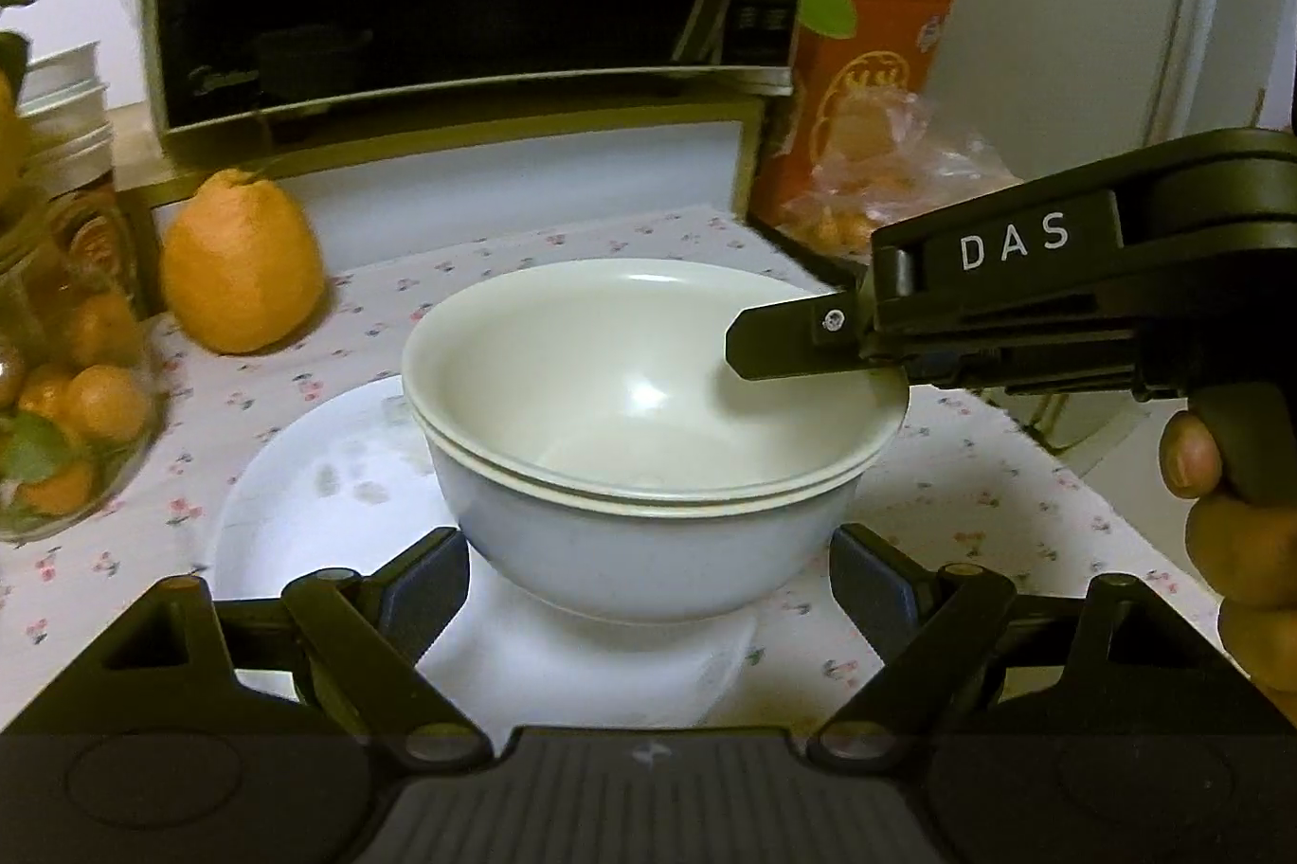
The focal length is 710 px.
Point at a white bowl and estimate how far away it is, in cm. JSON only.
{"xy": [587, 379], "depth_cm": 19.2}
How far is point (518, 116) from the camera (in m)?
0.451
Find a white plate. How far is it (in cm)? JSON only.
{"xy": [340, 490], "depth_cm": 23.1}
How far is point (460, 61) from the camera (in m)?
0.364
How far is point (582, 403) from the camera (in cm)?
19.0
